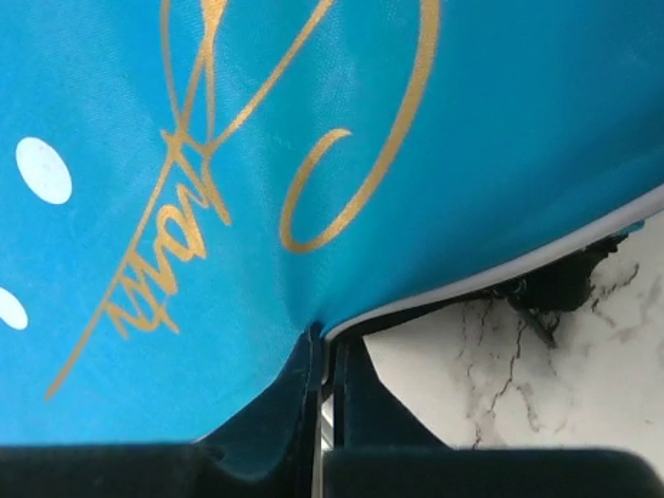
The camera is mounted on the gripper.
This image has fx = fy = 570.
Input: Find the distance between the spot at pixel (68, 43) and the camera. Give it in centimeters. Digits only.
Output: 14.8
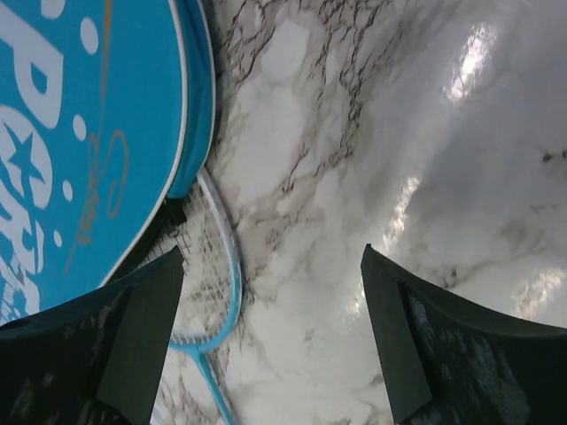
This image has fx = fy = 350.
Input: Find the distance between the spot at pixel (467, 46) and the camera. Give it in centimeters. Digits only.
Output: 14.0
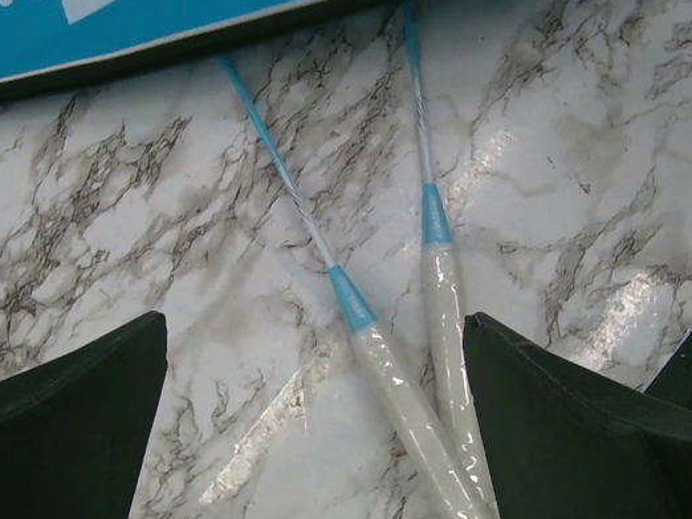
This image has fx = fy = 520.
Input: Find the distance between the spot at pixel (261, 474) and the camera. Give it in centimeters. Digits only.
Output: 35.2
